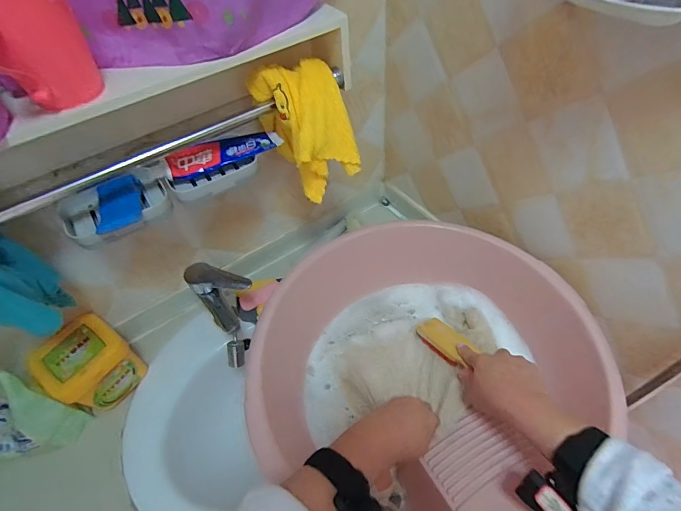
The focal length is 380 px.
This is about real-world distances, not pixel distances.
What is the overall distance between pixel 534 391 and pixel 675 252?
0.781 ft

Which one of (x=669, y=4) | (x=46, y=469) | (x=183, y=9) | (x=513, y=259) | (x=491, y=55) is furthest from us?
(x=46, y=469)

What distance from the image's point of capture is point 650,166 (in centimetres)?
41.4

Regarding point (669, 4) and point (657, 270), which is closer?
point (669, 4)

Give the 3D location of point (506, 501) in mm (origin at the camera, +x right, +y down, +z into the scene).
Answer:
(181, 268, 401)

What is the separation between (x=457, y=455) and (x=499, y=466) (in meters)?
0.048

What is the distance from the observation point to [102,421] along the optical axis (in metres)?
0.673

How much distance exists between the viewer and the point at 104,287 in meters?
0.675

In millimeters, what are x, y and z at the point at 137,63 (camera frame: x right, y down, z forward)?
(-231, -219, 449)

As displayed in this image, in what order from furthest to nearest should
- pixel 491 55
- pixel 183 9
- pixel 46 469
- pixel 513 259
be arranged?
pixel 46 469, pixel 513 259, pixel 491 55, pixel 183 9

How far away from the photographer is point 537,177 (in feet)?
1.778

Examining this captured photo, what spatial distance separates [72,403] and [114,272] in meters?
0.213

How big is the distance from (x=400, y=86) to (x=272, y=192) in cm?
30.8

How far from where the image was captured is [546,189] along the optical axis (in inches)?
21.18

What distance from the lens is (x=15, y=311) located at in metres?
0.464

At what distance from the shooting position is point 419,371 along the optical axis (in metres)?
0.567

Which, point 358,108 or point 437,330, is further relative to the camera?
point 358,108

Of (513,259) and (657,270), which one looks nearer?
(657,270)

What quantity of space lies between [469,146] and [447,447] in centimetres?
45.7

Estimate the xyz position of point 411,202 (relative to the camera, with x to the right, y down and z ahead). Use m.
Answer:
(0.163, -0.119, 0.863)

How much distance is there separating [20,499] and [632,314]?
3.152ft

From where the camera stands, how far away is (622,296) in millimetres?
516

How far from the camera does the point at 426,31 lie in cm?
58.3
